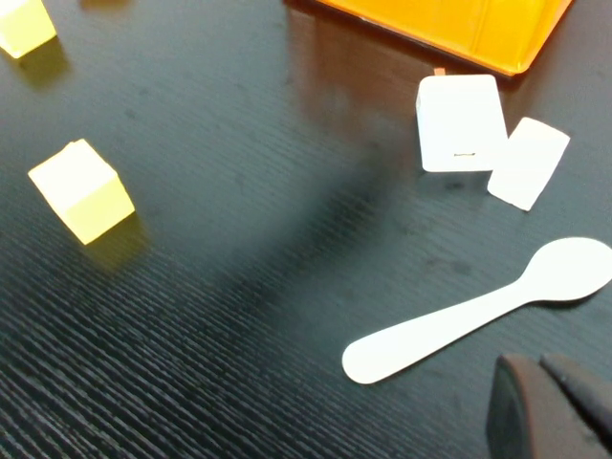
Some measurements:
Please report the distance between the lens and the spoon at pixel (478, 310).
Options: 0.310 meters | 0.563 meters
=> 0.310 meters
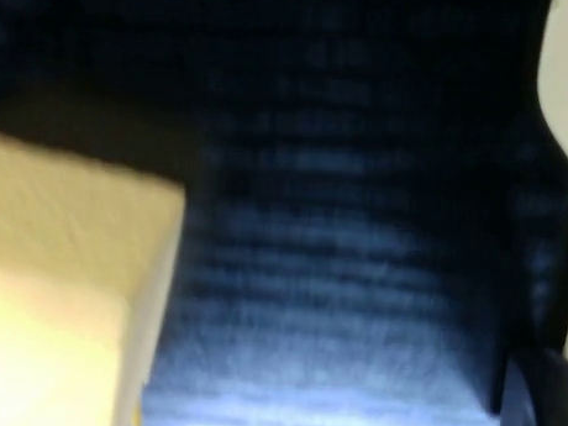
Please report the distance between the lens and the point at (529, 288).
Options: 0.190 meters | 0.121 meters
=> 0.121 meters
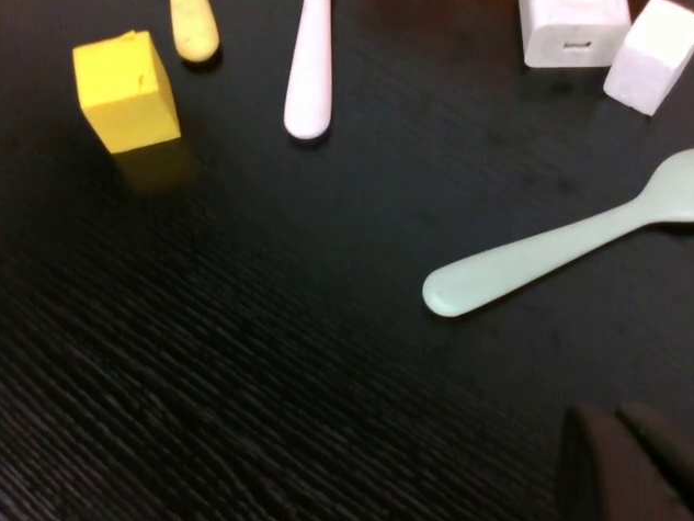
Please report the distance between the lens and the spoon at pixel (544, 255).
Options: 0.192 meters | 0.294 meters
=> 0.294 meters
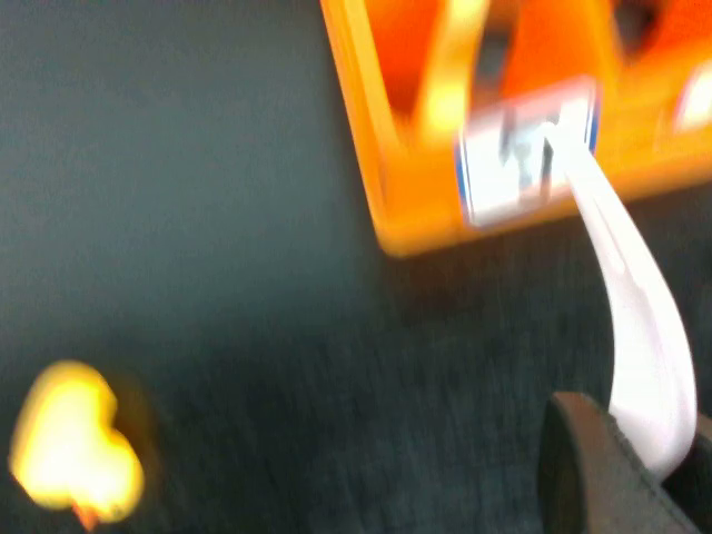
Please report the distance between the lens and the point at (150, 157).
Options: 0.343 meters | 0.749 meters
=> 0.343 meters
